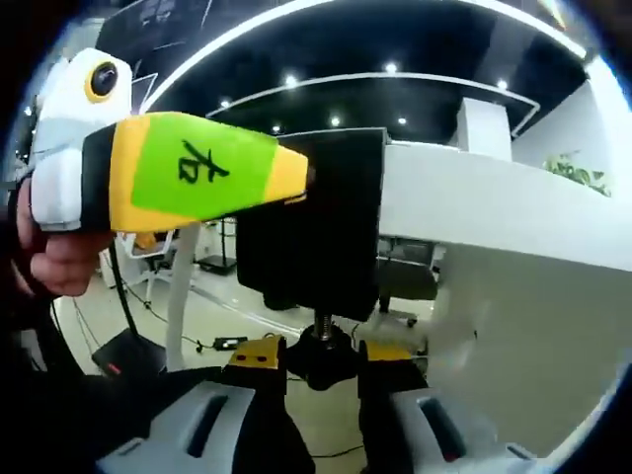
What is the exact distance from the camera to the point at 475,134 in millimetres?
2114

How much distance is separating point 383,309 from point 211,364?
111.4cm

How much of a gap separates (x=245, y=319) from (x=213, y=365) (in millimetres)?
458

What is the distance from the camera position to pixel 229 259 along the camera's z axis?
213.3 cm

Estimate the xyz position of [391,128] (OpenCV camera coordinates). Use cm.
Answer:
(146.8, -240.2, 399.0)

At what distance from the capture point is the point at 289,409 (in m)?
0.58

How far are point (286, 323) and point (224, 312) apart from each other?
1.407ft

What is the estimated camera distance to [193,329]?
947mm

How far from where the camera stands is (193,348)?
79.6cm

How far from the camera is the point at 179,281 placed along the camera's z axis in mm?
499

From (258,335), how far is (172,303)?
2.123 ft

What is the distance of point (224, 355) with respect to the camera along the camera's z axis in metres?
0.81

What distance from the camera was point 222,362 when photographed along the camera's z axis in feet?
2.48

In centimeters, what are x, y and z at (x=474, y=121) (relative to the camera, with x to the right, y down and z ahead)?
(215.9, -167.3, 208.0)

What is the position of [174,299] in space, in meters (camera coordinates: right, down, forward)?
(-0.463, 0.191, 0.497)

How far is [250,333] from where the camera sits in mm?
1043
